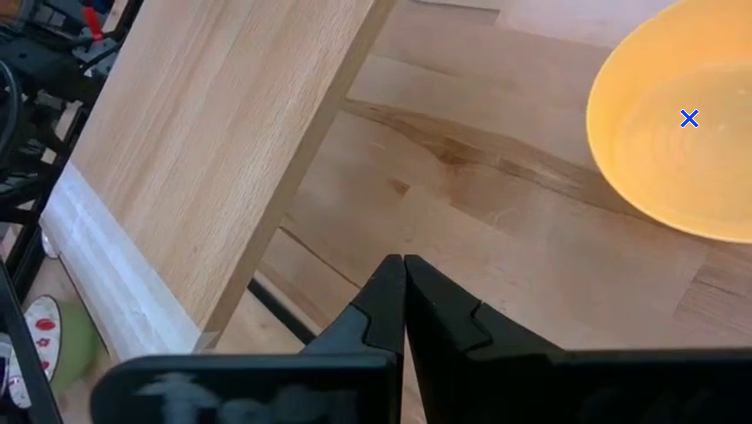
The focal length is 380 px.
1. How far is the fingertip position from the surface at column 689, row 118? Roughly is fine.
20 cm
